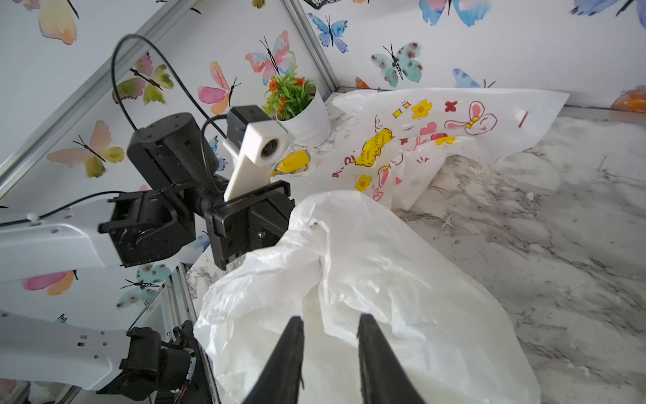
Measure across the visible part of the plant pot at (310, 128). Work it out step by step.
Physical size ≈ 10.5 cm
Edge pixels: (294, 137), (326, 110)
Size in pixels = √((326 − 294)² + (137 − 110)²) = 42 px
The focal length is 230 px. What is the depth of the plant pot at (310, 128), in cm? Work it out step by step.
Depth = focal length × physical size ÷ size in pixels = 230 × 10.5 ÷ 42 = 57.5 cm
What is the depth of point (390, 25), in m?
0.490
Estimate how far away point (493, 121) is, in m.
0.362
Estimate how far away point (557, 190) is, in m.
0.311
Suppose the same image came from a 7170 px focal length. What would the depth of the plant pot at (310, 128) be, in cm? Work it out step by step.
Depth = focal length × physical size ÷ size in pixels = 7170 × 10.5 ÷ 42 = 1792.5 cm
